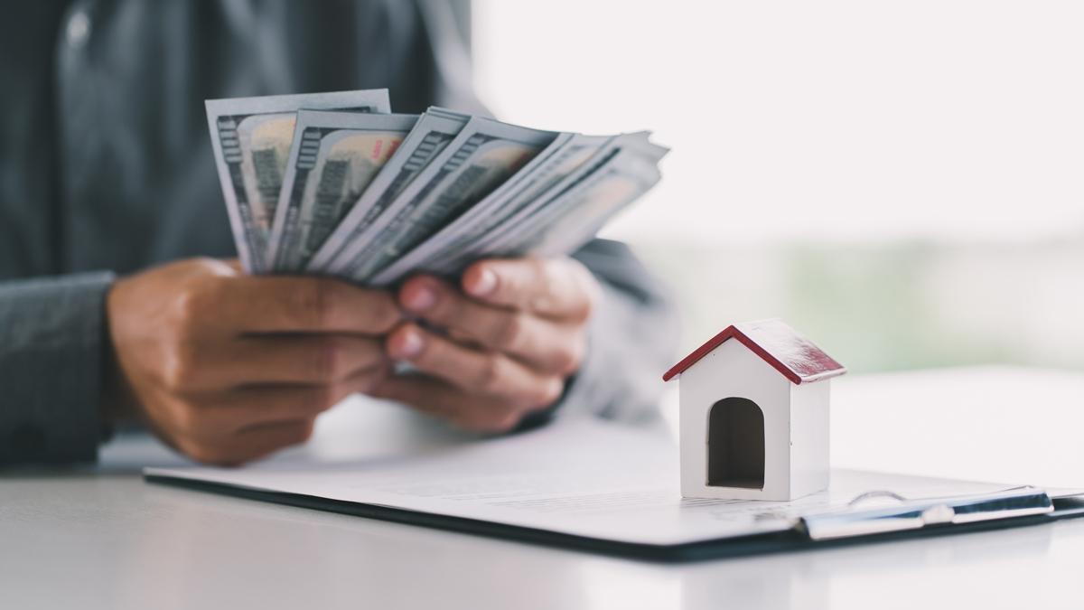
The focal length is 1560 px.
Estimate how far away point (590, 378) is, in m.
0.768
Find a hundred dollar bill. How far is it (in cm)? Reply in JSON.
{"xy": [497, 205], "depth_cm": 56.4}
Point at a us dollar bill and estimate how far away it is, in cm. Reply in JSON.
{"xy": [562, 200], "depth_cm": 57.9}
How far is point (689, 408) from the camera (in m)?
0.495
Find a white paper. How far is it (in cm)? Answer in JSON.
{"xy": [563, 484], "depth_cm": 52.3}
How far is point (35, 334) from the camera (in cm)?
63.3
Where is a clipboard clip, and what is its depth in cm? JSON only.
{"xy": [921, 512], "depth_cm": 44.8}
